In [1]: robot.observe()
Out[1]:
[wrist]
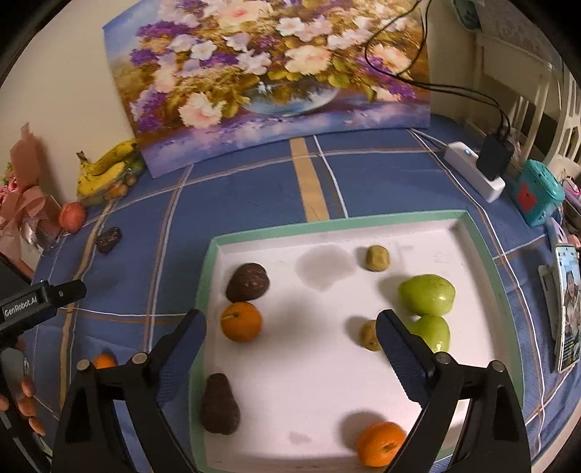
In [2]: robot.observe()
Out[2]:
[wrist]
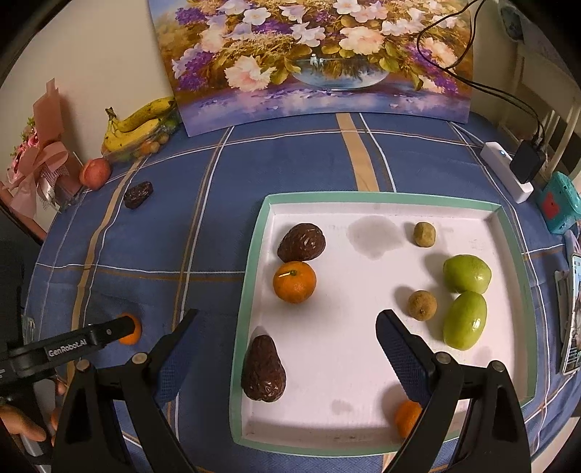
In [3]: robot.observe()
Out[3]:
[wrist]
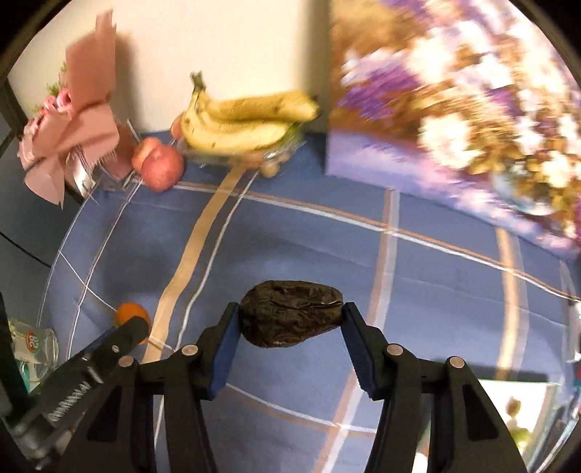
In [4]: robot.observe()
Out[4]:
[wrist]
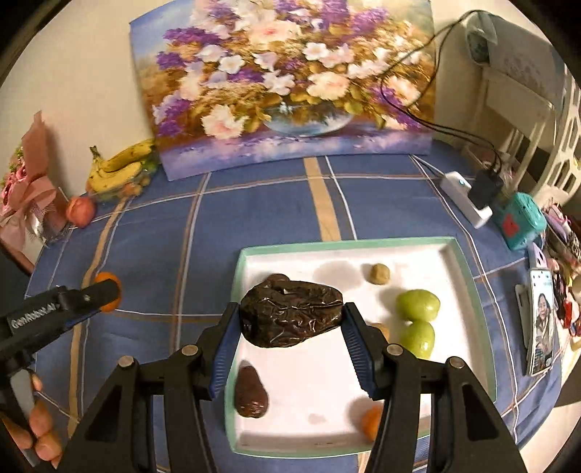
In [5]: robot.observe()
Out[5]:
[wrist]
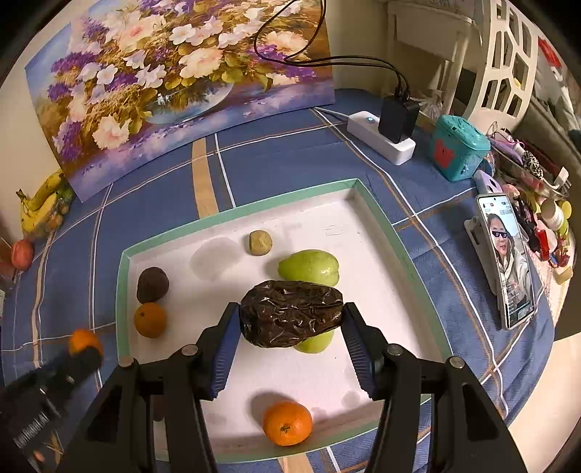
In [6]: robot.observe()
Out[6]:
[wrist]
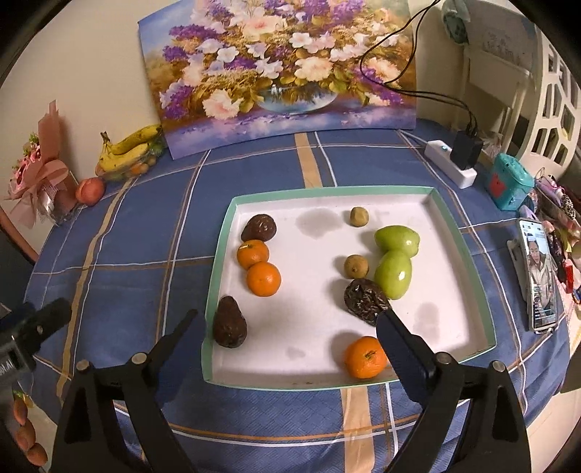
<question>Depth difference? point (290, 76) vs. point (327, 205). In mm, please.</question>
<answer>~49 millimetres</answer>
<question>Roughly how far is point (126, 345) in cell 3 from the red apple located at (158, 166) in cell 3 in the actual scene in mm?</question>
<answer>~277 millimetres</answer>
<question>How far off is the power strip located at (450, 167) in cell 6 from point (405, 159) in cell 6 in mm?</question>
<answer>~91 millimetres</answer>
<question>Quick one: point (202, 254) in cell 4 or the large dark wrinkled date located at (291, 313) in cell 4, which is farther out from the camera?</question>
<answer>point (202, 254) in cell 4</answer>
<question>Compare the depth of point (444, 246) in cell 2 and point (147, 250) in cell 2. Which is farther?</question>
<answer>point (147, 250) in cell 2</answer>
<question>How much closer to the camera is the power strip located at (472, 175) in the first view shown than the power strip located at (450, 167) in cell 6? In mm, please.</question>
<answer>64 millimetres</answer>
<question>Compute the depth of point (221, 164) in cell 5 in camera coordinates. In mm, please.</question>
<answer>~298 millimetres</answer>
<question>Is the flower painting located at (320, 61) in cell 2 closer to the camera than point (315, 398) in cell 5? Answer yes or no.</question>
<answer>no</answer>
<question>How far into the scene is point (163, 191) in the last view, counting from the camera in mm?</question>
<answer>~372 millimetres</answer>
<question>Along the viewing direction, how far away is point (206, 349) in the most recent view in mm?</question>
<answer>~183 millimetres</answer>
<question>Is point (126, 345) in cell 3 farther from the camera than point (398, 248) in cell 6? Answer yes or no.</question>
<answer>no</answer>
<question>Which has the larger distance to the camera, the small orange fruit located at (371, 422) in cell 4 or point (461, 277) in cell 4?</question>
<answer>point (461, 277) in cell 4</answer>
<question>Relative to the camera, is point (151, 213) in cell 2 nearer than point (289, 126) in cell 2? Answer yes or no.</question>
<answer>yes</answer>
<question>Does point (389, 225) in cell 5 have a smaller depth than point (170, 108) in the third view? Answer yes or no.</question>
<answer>yes</answer>
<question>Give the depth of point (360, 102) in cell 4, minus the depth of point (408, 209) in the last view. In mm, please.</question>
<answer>54 millimetres</answer>
